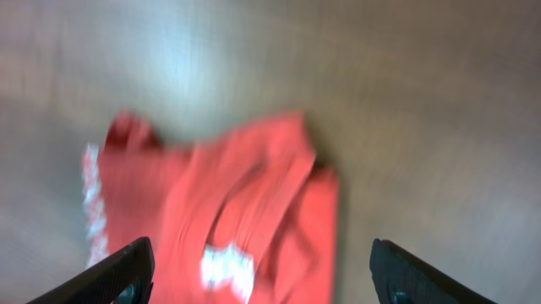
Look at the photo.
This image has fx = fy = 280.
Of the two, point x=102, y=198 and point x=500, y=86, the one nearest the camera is point x=500, y=86.
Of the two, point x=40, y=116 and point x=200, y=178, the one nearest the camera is point x=200, y=178.
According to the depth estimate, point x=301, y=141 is 20.0 cm from the camera.
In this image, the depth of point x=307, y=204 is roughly 19.9 cm.
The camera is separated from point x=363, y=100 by 20.7 cm.
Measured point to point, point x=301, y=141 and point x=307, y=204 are 4.6 cm apart.
